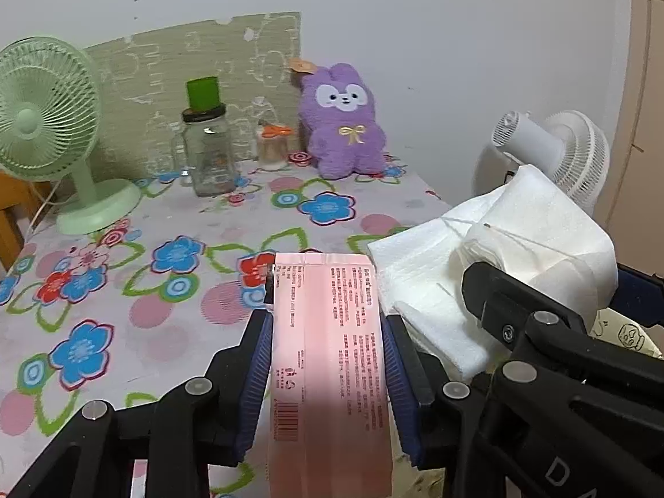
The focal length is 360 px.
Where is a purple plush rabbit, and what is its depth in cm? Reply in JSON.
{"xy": [344, 122], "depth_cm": 56.7}
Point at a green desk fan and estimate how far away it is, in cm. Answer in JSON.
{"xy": [39, 110], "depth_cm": 32.8}
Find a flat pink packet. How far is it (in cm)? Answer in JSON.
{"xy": [329, 363], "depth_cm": 11.0}
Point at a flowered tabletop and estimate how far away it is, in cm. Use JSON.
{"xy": [137, 288], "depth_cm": 37.3}
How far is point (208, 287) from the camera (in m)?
0.37
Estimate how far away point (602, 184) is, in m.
0.56
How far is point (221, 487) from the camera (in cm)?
19.5
